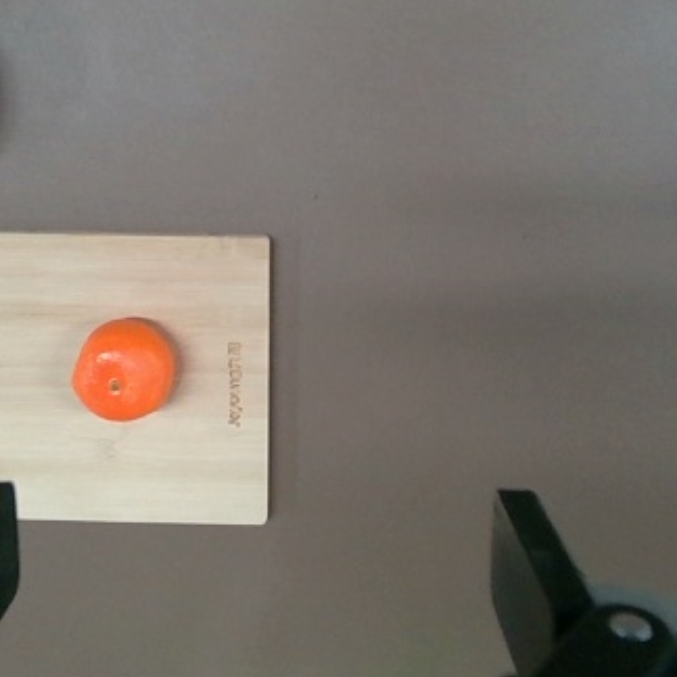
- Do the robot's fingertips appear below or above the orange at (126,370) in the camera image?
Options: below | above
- below
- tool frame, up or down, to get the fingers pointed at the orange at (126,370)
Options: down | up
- down
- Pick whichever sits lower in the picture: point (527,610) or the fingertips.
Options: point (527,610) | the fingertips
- point (527,610)
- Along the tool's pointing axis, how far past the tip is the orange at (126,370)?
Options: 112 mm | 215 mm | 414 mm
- 414 mm
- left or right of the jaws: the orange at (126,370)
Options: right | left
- left
